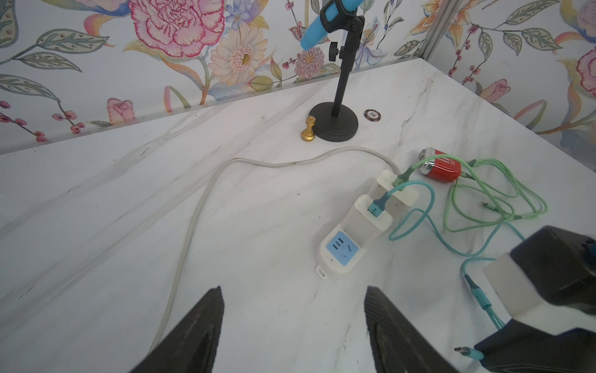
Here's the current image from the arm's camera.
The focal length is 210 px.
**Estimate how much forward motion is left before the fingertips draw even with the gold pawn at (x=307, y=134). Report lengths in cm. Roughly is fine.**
approximately 36 centimeters

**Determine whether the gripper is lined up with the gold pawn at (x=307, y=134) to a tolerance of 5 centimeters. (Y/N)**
Y

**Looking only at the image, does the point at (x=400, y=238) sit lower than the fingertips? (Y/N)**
N

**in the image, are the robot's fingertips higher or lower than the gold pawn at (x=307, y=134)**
lower

